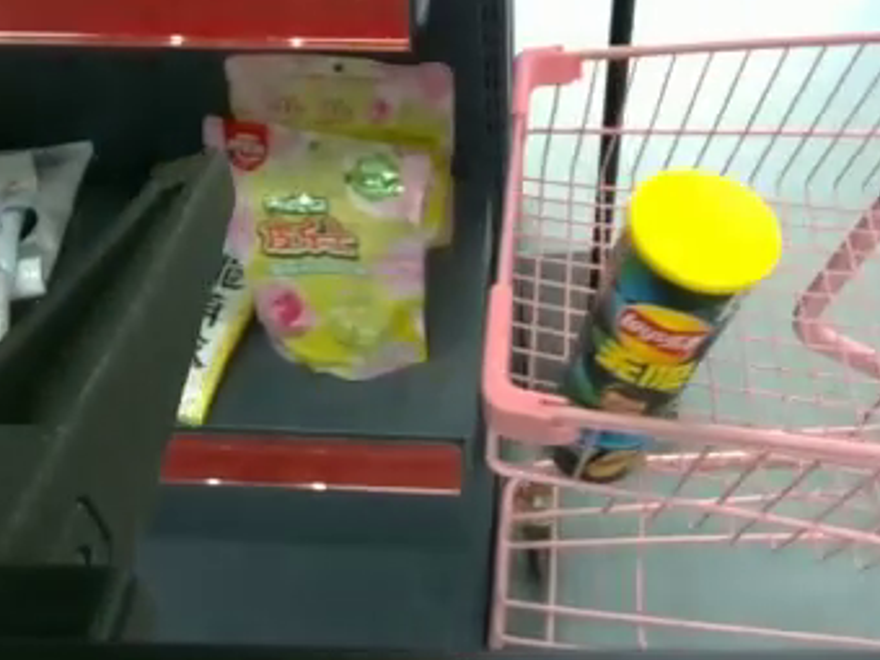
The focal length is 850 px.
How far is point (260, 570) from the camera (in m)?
0.97
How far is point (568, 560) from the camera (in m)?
1.04
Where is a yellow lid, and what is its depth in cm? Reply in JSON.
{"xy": [702, 221], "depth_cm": 38.1}
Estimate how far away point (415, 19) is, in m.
0.35
